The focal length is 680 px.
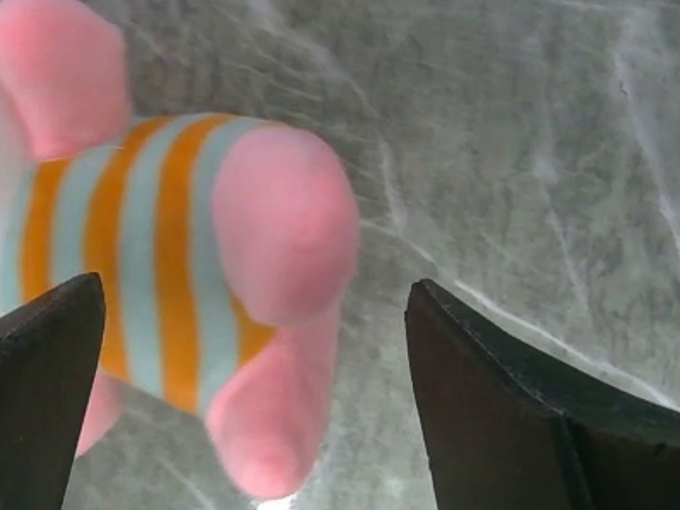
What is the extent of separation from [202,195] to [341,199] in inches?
1.23

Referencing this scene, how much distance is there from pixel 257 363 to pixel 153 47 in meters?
0.113

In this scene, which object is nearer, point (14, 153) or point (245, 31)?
point (14, 153)

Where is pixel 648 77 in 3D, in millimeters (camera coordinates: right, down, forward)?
(83, -48, 187)

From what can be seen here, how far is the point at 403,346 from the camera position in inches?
8.47

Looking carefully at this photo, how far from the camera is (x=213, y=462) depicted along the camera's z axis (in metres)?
0.237

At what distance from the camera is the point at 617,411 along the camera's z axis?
0.268ft

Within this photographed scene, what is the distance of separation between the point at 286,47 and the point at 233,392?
105 mm

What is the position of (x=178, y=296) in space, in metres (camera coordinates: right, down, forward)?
(-0.038, 0.010, 0.156)

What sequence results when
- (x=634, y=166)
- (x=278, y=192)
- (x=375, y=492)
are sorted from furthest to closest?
(x=375, y=492) > (x=634, y=166) > (x=278, y=192)

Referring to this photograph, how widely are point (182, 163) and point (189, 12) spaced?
8.2 cm

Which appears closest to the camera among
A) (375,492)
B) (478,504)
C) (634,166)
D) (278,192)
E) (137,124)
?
(478,504)

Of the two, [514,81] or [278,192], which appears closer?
[278,192]

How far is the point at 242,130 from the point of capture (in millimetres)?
150

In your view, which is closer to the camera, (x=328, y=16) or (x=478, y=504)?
(x=478, y=504)

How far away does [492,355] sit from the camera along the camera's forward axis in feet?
0.335

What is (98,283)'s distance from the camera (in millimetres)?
146

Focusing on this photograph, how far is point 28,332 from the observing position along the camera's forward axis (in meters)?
0.106

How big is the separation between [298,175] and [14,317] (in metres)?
0.062

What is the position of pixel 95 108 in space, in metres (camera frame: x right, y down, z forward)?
(-0.059, -0.035, 0.155)

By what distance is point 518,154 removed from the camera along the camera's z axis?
0.649ft

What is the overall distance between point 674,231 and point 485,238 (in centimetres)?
5.0

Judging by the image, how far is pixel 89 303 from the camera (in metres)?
0.139
